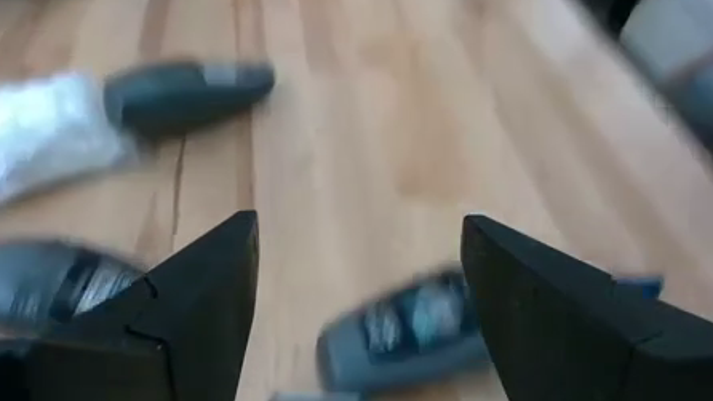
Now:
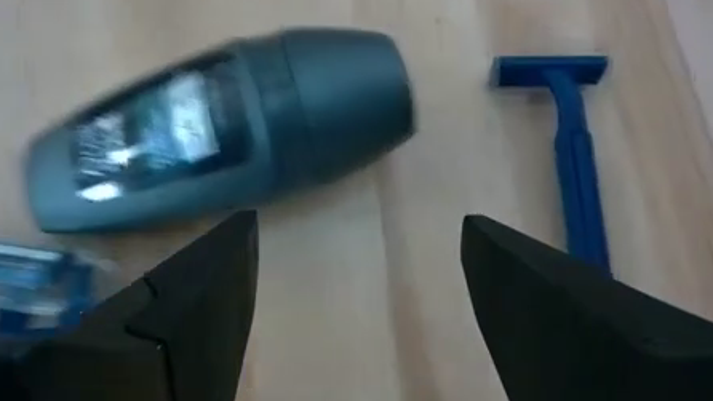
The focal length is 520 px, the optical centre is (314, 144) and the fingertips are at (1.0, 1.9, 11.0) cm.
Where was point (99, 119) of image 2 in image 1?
[379, 311]
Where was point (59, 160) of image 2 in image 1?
[355, 338]
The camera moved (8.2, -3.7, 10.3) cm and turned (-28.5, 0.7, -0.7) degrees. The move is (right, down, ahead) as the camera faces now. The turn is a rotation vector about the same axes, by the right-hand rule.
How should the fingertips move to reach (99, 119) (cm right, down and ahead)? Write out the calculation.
In image 1: (379, 311)
Lens distortion: small
Corrected for the turn = (379, 311) rotated by (28.5, -0.7, 0.7) degrees = (370, 46)
Disparity in x = 370 - 99 = 271 px
Pixels from centre = 370 - 314 = 56 px
Depth = (focal length * move right - pixels from centre * move ahead) / disparity = (520 * 8.2 - 56 * 10.3) / 271 = (4264 - 576.8) / 271 = 3687.2 / 271 = 13.6 cm
Right of the camera = (x - centre x) * depth / focal length = (99 - 314) * 13.6 / 520 = -5.6 cm
Down from the camera = (y - centre y) * depth / focal length = (119 - 144) * 13.6 / 520 = -0.7 cm
Offset = (right, down, depth) - fingertips = (-5.6, -0.7, 13.6) - (1.0, 1.9, 11.0) = (-6.6, -2.6, 2.6) cm
If I closed now, would that point be between the fingertips? no
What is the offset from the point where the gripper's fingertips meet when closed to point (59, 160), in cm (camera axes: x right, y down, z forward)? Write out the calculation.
In image 1: (355, 338)
Lens distortion: small
Corrected for the turn = (355, 338) rotated by (28.5, -0.7, 0.7) degrees = (346, 71)
Disparity in x = 346 - 59 = 287 px
Pixels from centre = 346 - 314 = 32 px
Depth = (focal length * move right - pixels from centre * move ahead) / disparity = (520 * 8.2 - 32 * 10.3) / 287 = (4264 - 329.6) / 287 = 3934.4 / 287 = 13.7 cm
Right of the camera = (x - centre x) * depth / focal length = (59 - 314) * 13.7 / 520 = -6.7 cm
Down from the camera = (y - centre y) * depth / focal length = (160 - 144) * 13.7 / 520 = 0.4 cm
Offset = (right, down, depth) - fingertips = (-6.7, 0.4, 13.7) - (1.0, 1.9, 11.0) = (-7.7, -1.5, 2.7) cm
If I closed now, would that point be between the fingertips? no
